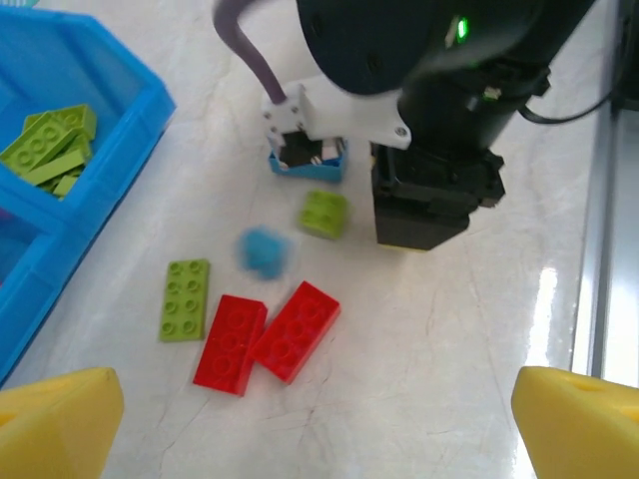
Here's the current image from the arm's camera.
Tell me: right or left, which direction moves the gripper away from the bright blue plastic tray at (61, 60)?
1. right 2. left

1.

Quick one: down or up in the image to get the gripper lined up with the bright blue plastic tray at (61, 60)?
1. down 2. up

2.

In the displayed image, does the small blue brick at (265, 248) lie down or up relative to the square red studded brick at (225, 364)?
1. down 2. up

2.

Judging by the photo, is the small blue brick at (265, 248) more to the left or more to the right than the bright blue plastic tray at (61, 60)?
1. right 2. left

1.

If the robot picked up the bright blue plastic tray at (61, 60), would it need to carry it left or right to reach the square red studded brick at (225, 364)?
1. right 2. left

1.

